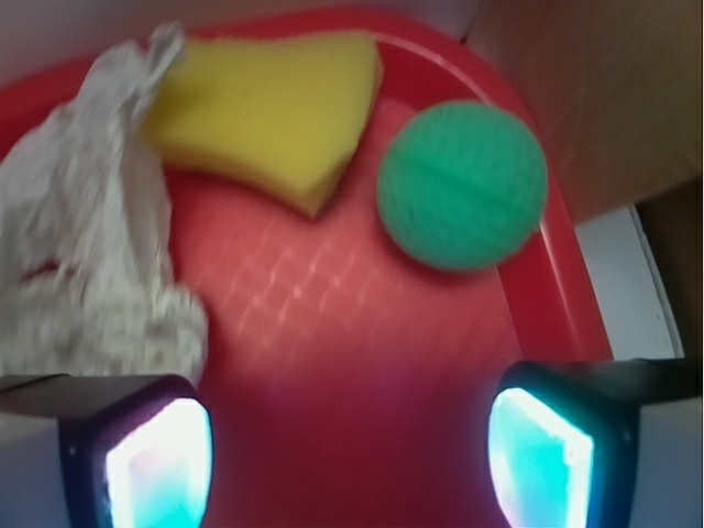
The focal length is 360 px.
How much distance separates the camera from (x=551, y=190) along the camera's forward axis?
0.099 m

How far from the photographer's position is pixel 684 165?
0.219ft

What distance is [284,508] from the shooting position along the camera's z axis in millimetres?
95

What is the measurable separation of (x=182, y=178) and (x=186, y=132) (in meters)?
0.018

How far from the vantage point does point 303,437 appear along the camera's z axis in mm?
99

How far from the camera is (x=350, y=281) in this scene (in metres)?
0.108

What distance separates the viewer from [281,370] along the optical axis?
102mm

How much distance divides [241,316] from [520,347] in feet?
0.272

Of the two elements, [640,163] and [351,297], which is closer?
[640,163]

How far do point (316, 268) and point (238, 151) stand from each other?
39 millimetres

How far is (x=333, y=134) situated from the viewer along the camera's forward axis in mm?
97

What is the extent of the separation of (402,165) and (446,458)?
8.1 centimetres

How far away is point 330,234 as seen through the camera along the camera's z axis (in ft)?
0.361

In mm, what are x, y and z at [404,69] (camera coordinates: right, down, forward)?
(22, -63, 113)

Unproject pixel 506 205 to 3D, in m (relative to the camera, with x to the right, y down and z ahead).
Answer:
(0.040, -0.015, 0.083)
